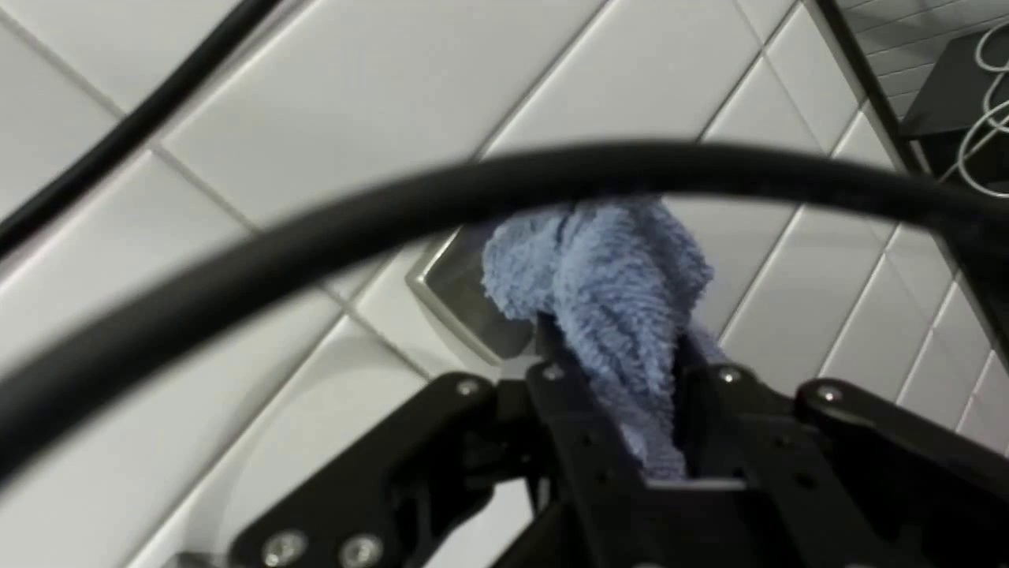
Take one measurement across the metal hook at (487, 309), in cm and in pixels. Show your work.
Actual span ≈ 5.0 cm
Edges: (442, 249), (520, 352)
Apparent span = √((520 - 442)² + (352 - 249)²) = 129 px
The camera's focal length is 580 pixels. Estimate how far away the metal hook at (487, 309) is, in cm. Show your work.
Distance = focal length · actual span / apparent span = 580 · 5.0 / 129 = 22.5 cm
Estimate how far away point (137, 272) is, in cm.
17.2
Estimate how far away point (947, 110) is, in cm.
134.5
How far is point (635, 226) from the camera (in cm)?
14.7
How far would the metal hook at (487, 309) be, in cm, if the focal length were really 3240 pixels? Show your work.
Distance = focal length · actual span / apparent span = 3240 · 5.0 / 129 = 125.6 cm
